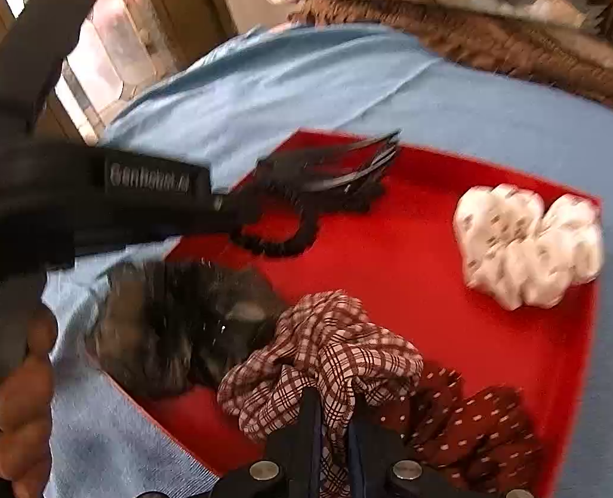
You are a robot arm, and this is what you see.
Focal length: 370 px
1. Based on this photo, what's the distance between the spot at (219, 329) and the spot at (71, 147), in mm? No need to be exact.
Close to 112 millimetres.
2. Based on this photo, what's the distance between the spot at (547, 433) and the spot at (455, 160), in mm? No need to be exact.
Close to 178 millimetres.
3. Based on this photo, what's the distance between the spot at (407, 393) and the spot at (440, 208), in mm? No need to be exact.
Close to 157 millimetres.
